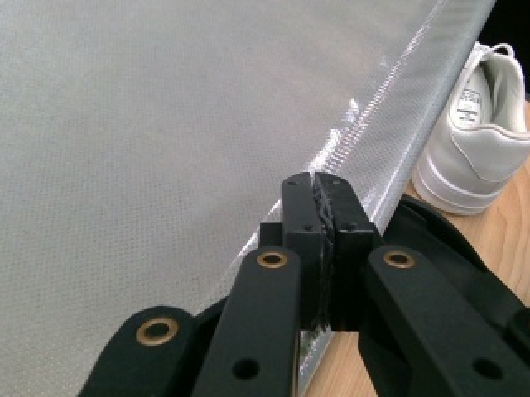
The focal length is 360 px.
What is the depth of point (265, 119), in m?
0.139
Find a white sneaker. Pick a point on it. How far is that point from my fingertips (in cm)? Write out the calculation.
Where the fingertips would meet: pixel (308, 204), depth: about 11.2 cm
White sneaker: pixel (479, 146), depth: about 29.3 cm
Forward = object depth - fingertip depth = 29.3 - 11.2 = 18.1 cm
Right of the fingertips: about 15.6 cm
Down from the fingertips: about -4.5 cm
Total distance = sqrt(forward^2 + right^2 + down^2) = sqrt(18.1^2 + 15.6^2 + (-4.5)^2) = 24.3 cm
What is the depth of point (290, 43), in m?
0.162
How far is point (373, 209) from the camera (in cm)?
10.1
